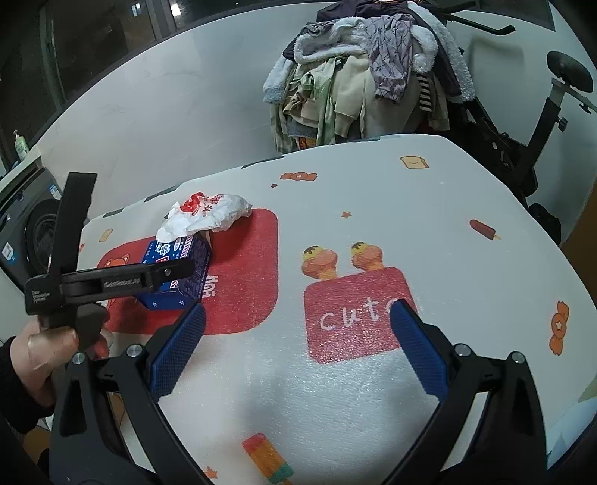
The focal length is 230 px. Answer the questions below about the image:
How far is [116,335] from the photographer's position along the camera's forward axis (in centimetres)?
20.3

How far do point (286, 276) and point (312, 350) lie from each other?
80mm

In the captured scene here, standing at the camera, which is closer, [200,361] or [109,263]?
[200,361]

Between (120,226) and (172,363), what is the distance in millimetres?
492

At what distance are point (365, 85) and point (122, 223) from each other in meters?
0.688

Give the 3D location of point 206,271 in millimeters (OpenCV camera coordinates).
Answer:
(-106, 37, 248)

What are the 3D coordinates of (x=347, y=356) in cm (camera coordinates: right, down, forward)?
(3.7, 8.9, 15.6)

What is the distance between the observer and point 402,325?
95mm

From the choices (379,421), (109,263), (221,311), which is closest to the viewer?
(379,421)

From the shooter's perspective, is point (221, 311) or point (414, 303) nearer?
point (414, 303)

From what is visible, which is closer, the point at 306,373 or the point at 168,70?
the point at 306,373

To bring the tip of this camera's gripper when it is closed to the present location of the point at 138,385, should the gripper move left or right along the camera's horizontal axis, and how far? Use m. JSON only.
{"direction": "left", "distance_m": 0.050}

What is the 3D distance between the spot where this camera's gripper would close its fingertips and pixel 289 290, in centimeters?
8.3

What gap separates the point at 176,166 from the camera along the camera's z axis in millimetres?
987

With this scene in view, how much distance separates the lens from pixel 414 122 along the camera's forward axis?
0.610m

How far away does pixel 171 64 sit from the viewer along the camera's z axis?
0.669 meters

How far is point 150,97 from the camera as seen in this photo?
72.7 cm

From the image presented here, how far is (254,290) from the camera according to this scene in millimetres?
220

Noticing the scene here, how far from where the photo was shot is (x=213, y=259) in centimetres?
26.3

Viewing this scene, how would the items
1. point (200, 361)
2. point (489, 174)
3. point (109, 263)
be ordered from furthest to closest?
point (109, 263)
point (489, 174)
point (200, 361)

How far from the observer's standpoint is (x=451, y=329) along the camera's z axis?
0.145m

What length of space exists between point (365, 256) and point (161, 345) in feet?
0.627

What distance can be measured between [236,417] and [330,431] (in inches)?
2.84

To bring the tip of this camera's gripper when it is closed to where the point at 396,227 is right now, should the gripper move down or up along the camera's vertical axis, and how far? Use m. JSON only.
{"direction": "up", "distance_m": 0.049}

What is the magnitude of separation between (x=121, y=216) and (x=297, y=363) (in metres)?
0.543

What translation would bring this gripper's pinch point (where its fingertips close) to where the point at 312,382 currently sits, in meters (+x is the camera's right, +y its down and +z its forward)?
(0.009, 0.070, 0.017)

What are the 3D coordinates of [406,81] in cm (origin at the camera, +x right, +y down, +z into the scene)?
(28.8, -42.0, 45.4)
